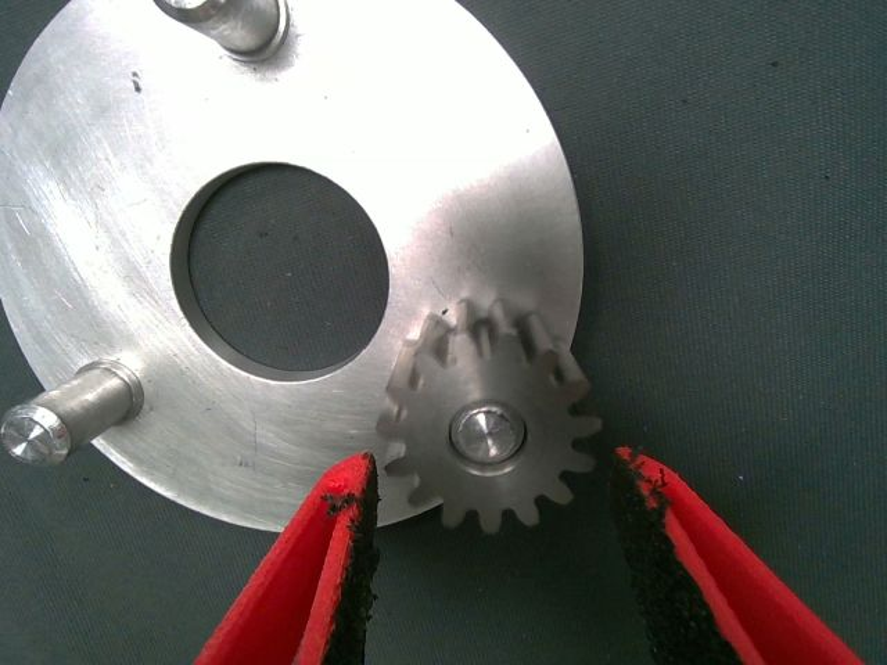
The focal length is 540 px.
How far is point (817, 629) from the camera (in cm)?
5.9
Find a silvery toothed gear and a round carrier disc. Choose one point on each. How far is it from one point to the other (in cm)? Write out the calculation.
Silvery toothed gear: at (481, 426), depth ≈ 9.2 cm
Round carrier disc: at (392, 97), depth ≈ 11.0 cm
Difference across the image ≈ 6.7 cm
Depth difference = 11.0 − 9.2 = 1.8 cm
Straight-line distance = √(difference across the image² + depth difference²) = √(6.7² + 1.8²) = 6.9 cm
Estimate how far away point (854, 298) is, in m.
0.124
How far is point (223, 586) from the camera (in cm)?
15.2
